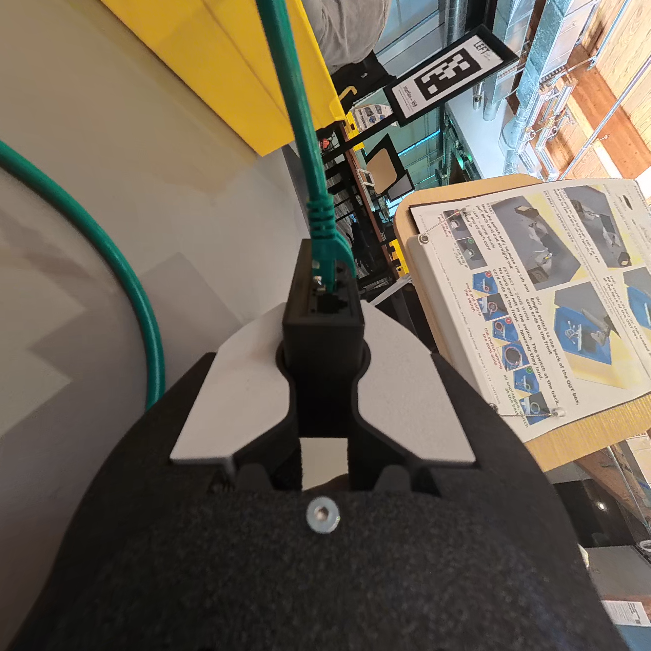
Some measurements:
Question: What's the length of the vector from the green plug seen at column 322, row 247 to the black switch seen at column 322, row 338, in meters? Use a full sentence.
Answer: The black switch seen at column 322, row 338 lies at a distance from the green plug seen at column 322, row 247 of about 0.030 meters.

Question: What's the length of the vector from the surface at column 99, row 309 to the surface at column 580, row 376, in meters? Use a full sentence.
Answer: The surface at column 580, row 376 lies at a distance from the surface at column 99, row 309 of about 0.424 meters.

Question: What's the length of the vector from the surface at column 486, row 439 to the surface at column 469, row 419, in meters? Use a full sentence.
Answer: The surface at column 469, row 419 lies at a distance from the surface at column 486, row 439 of about 0.006 meters.

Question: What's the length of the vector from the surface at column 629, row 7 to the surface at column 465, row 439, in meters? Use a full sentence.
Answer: The surface at column 465, row 439 lies at a distance from the surface at column 629, row 7 of about 4.872 meters.

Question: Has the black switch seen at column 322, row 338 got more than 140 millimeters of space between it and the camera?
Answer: No.

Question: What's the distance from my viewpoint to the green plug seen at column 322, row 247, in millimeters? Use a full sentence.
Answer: Looking through the camera, the green plug seen at column 322, row 247 is about 87 millimeters away.

